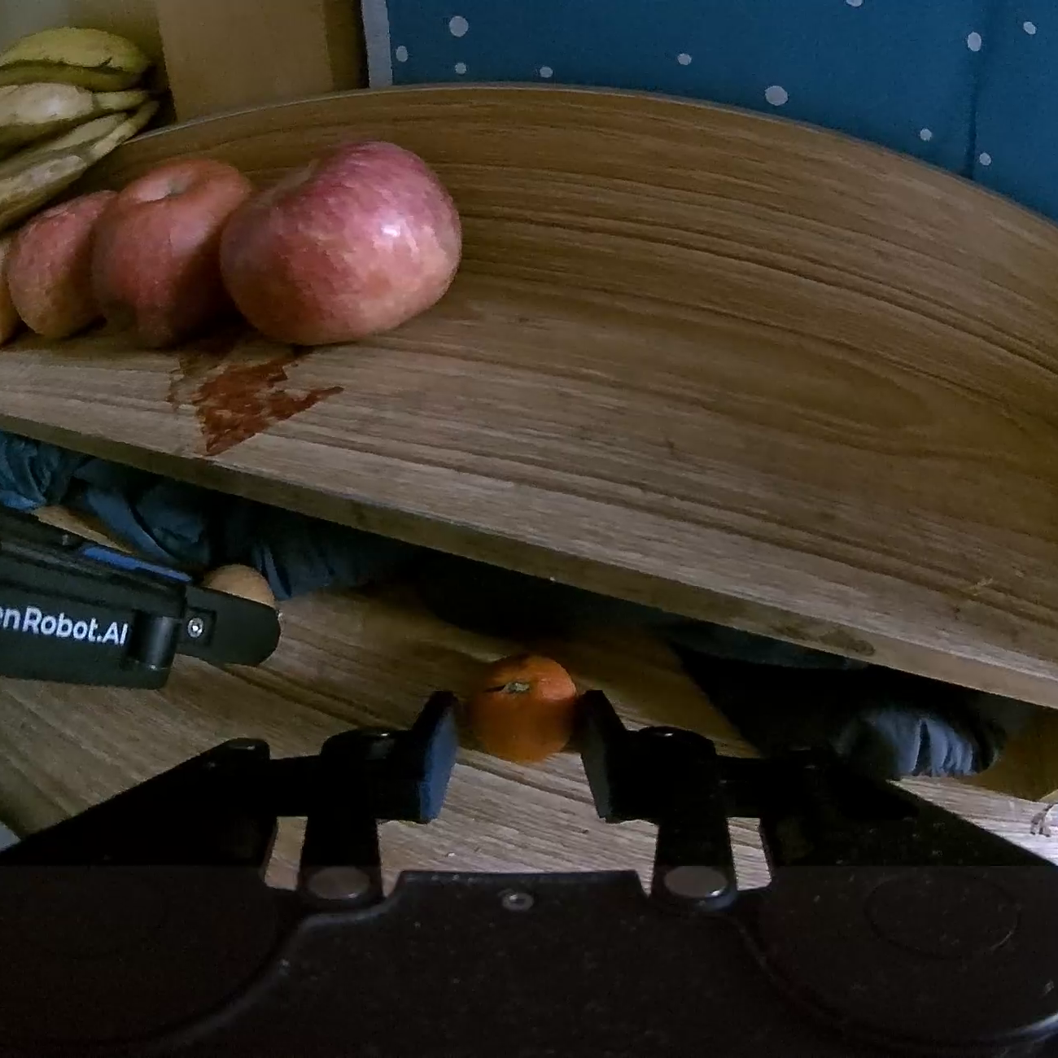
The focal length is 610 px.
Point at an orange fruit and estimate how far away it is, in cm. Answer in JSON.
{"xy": [522, 703], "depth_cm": 13.3}
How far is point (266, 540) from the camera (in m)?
0.17
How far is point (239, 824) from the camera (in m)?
0.06
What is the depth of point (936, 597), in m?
0.11
